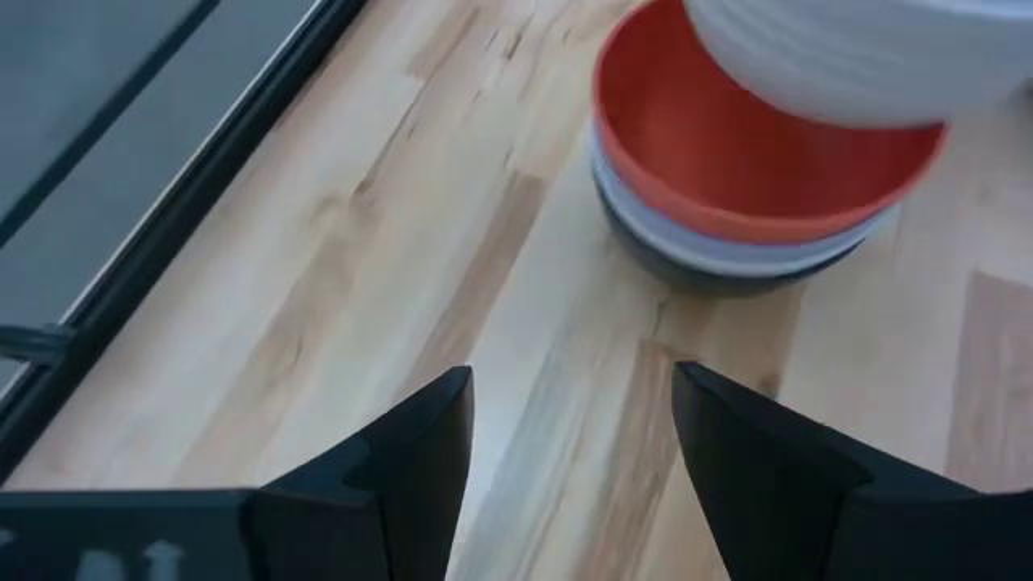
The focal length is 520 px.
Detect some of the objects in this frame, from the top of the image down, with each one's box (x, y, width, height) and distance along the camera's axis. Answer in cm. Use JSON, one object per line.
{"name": "red bowl", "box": [594, 0, 350, 244], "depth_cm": 30.6}
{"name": "white bowl", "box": [591, 137, 305, 141], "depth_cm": 24.5}

